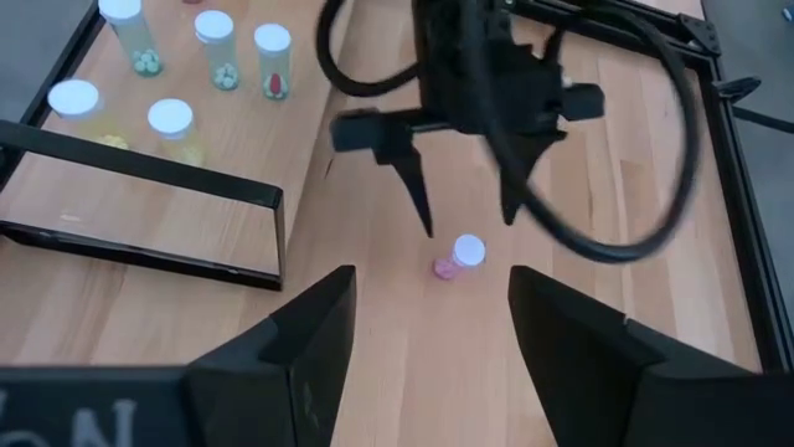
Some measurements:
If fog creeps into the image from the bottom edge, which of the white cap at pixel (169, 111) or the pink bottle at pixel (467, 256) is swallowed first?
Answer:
the pink bottle
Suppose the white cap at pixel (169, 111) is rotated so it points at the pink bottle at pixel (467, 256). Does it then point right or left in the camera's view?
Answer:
right
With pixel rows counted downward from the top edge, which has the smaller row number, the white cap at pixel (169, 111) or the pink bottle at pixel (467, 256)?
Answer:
the white cap
